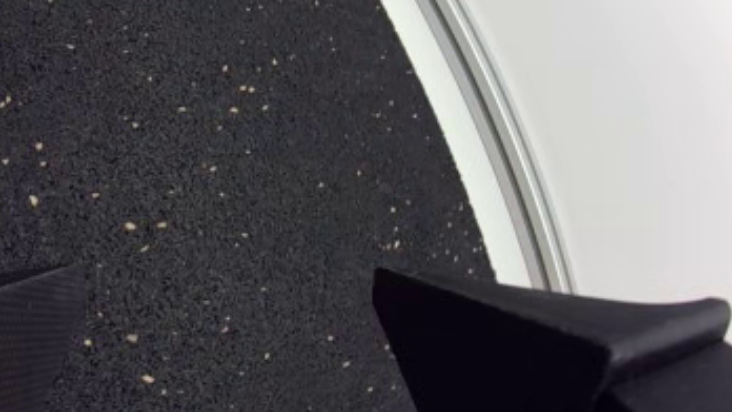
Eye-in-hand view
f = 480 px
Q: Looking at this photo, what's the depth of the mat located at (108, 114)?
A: Approximately 255 mm.
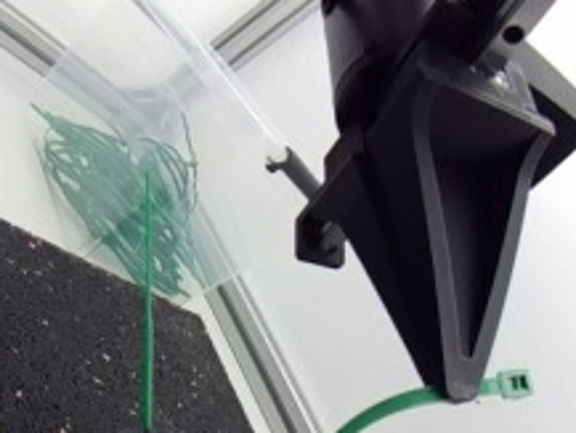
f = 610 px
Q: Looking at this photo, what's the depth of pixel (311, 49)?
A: Approximately 806 mm.
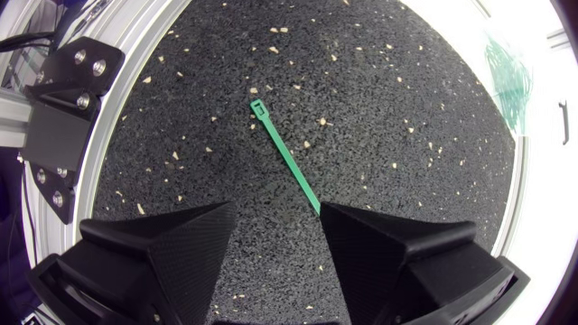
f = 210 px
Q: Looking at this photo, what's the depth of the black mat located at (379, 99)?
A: Approximately 161 mm.
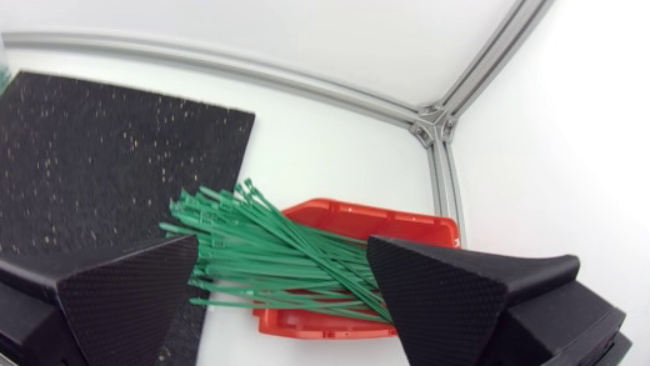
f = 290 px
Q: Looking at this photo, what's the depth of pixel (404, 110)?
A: Approximately 557 mm.
